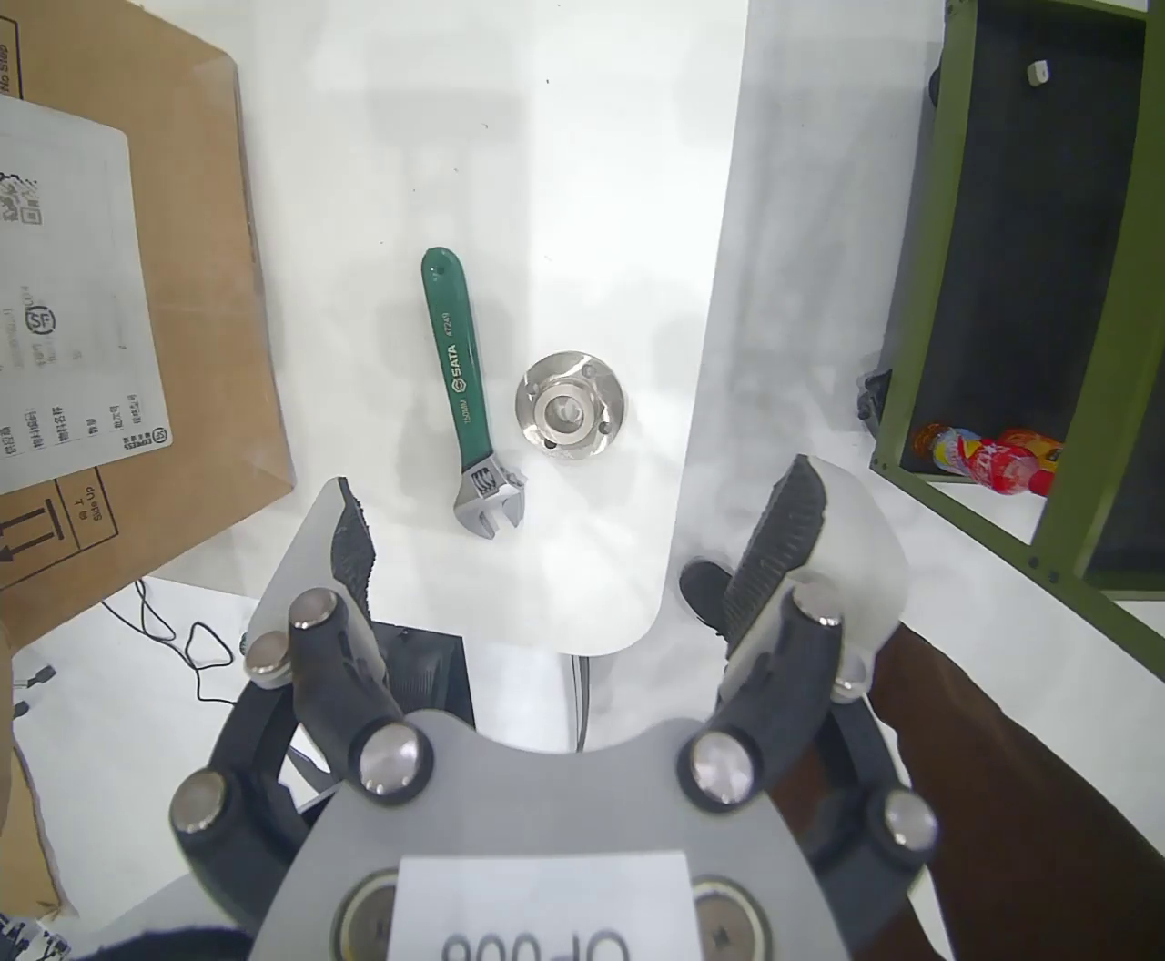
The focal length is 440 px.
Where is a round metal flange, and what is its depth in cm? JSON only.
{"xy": [568, 401], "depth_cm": 22.5}
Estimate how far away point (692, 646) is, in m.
1.010
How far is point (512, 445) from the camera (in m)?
0.244
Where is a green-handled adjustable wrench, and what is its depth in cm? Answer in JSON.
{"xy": [487, 481], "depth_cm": 24.4}
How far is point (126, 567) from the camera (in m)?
0.182
